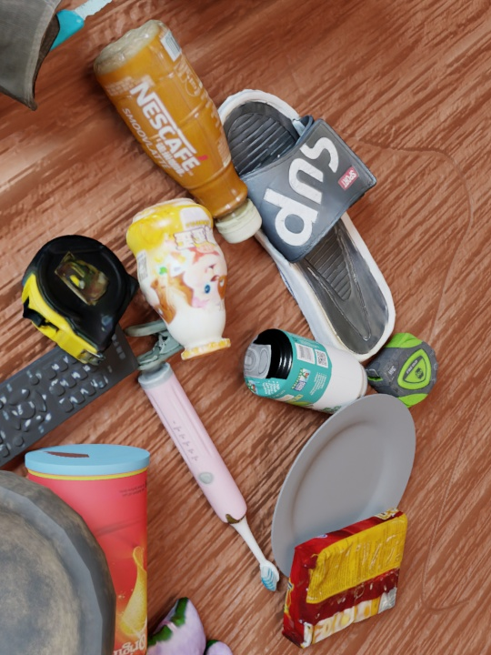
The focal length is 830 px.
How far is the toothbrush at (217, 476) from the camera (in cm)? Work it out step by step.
Edge pixels: (150, 368), (276, 590)
Physical span across the view: about 19.8 cm
Span in the image = sqrt((276 - 150)^2 + (590 - 368)^2) = 255 px
Distance from the camera = focal length * physical span / span in the image = 830 * 19.8 / 255 = 64.4 cm
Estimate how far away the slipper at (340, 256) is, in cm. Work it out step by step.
Edge pixels: (241, 90), (371, 358)
Physical span across the view: about 24.4 cm
Span in the image = sqrt((371 - 241)^2 + (358 - 90)^2) = 298 px
Distance from the camera = focal length * physical span / span in the image = 830 * 24.4 / 298 = 68.0 cm
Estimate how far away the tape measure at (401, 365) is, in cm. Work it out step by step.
Edge pixels: (423, 341), (377, 392)
Physical span across the view: about 6.4 cm
Span in the image = sqrt((423 - 377)^2 + (392 - 341)^2) = 69 px
Distance from the camera = focal length * physical span / span in the image = 830 * 6.4 / 69 = 77.0 cm
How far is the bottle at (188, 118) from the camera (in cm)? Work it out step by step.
Edge pixels: (120, 36), (245, 240)
Physical span across the view: about 17.0 cm
Span in the image = sqrt((245 - 120)^2 + (240 - 36)^2) = 239 px
Distance from the camera = focal length * physical span / span in the image = 830 * 17.0 / 239 = 59.0 cm
